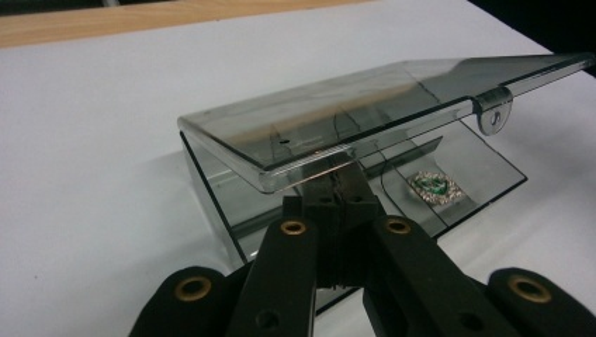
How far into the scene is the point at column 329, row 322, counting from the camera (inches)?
~6.5 in
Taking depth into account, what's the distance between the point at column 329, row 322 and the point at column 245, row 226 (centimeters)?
~7.3 cm
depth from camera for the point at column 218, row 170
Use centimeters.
~21.3 cm
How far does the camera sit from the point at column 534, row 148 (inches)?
~11.1 in
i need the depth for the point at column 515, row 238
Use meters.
~0.217 m
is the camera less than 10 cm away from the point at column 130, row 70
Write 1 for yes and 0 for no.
0
